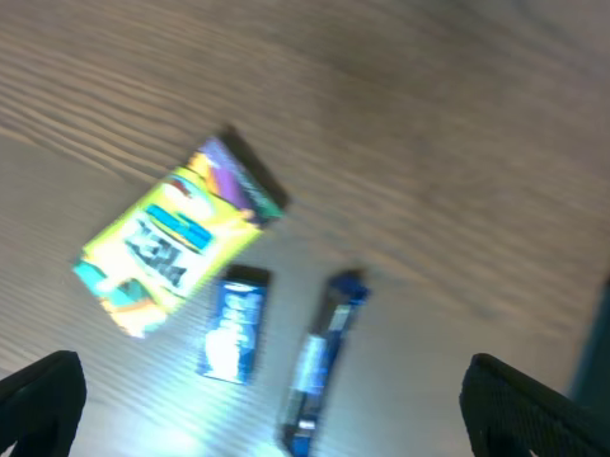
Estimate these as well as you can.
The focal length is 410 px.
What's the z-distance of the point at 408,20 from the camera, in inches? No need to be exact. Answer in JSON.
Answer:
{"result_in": 13}
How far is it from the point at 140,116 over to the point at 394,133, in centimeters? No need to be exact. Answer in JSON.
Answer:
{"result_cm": 21}
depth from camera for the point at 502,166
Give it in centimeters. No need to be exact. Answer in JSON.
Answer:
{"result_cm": 33}
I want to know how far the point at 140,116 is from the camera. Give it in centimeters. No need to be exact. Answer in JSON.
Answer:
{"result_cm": 33}
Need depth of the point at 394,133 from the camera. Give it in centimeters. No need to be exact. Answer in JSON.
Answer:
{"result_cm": 33}
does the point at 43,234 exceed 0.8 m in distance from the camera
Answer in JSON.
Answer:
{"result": false}
